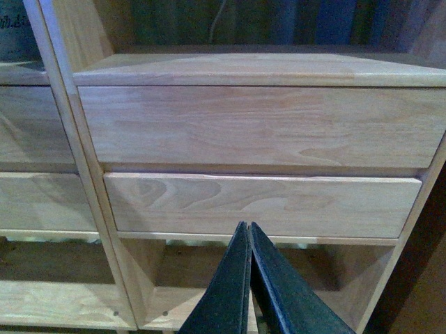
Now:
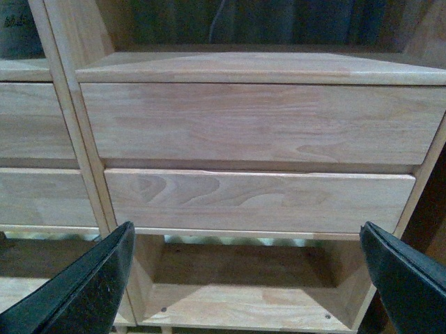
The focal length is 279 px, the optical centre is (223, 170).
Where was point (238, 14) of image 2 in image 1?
[239, 14]
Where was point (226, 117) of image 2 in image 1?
[227, 121]
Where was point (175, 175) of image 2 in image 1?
[176, 179]
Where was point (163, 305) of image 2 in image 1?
[164, 308]
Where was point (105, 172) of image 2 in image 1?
[104, 176]
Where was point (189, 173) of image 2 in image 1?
[190, 177]
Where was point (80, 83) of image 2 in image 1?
[78, 87]
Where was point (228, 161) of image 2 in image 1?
[229, 164]
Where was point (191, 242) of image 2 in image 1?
[194, 245]
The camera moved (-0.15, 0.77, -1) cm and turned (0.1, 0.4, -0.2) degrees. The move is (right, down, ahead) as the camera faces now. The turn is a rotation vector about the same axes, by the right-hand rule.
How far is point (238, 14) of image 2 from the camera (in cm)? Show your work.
Match in image 1: (239, 14)
Lens distortion: small
With the camera's turn undone = (239, 14) rotated by (-0.1, -0.4, 0.2) degrees = (238, 15)
Disparity in y = 15 - 14 = 1 px, too small to triangulate
Depth by eye ≈ 72.6 cm
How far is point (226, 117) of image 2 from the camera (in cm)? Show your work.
Match in image 1: (227, 121)
Lens distortion: small
With the camera's turn undone = (227, 121) rotated by (-0.1, -0.4, 0.2) degrees = (225, 122)
Disparity in y = 122 - 117 = 5 px, too small to triangulate
Depth by eye ≈ 43.9 cm
